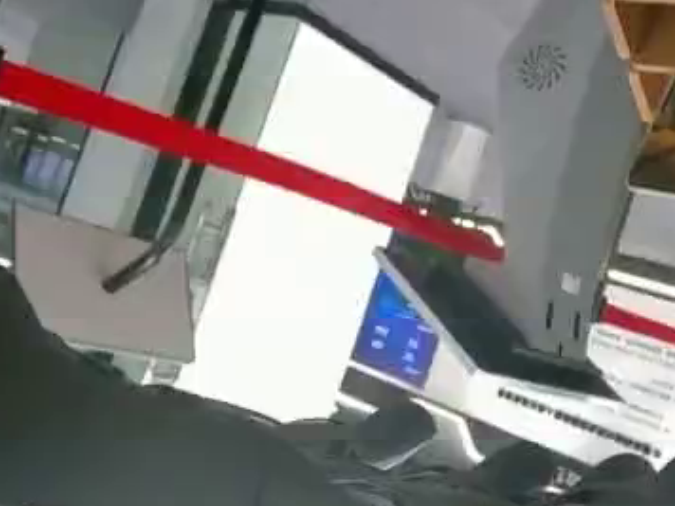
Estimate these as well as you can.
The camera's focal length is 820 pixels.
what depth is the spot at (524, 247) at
1322 mm.
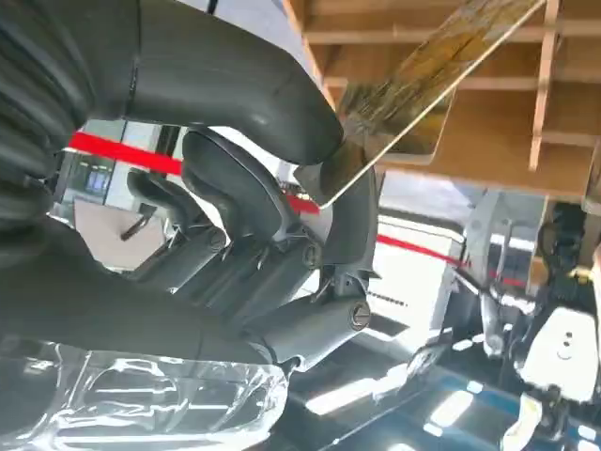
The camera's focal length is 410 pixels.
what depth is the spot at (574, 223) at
1786 mm.
